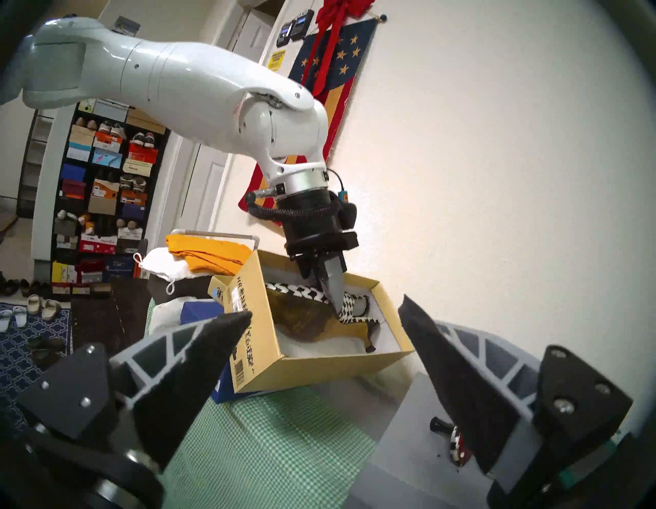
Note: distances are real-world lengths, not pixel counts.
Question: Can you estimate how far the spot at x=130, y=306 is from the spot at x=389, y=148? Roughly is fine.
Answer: Roughly 1.7 m

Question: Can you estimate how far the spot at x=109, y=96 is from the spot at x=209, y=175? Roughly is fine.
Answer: Roughly 1.7 m

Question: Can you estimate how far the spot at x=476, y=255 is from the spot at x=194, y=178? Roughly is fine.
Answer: Roughly 1.8 m

